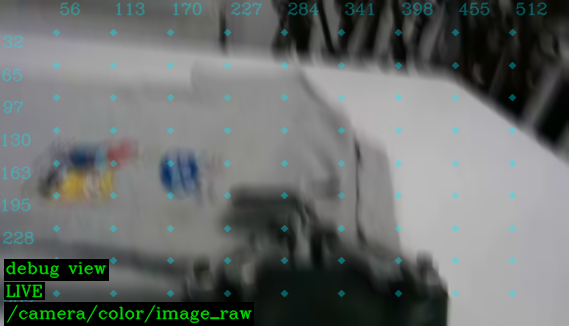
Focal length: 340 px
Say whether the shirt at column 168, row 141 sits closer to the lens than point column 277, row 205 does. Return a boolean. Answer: False
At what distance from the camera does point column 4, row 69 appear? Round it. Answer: 18 in, roughly.
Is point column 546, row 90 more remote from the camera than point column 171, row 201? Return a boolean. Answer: True
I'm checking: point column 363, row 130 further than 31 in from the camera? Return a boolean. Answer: False
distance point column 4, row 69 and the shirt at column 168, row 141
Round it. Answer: It comes to 12 in.
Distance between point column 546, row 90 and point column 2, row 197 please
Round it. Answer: 60 in
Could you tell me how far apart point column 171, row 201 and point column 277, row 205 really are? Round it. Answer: That's roughly 3 in.
